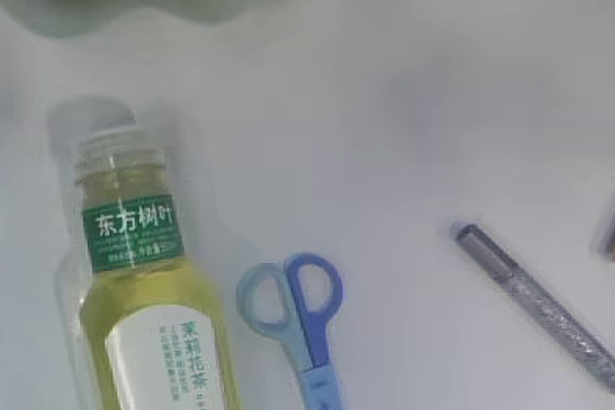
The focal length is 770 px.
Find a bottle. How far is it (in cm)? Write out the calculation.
Location: (151, 313)
Endpoints: (98, 378), (228, 350)
Size in the image = √((228 - 98)² + (378 - 350)²) = 133 px
True size ≈ 5.5 cm
Distance = focal length · true size / size in the image = 770 · 5.5 / 133 = 31.8 cm
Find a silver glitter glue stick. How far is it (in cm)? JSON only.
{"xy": [484, 251], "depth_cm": 39.3}
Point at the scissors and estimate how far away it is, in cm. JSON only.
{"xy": [299, 330], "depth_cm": 38.1}
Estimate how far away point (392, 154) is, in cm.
39.2
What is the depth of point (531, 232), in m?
0.409
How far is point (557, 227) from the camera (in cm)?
41.1
